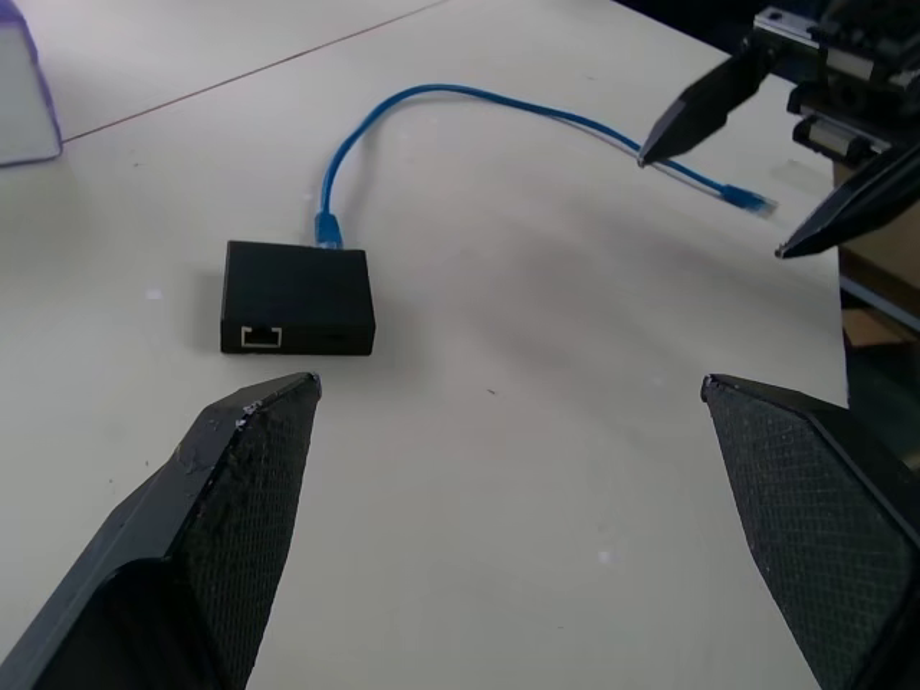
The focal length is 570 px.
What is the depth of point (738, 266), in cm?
33.4
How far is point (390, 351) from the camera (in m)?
0.23
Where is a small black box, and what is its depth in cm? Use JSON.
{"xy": [295, 301], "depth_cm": 20.9}
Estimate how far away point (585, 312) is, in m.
0.27
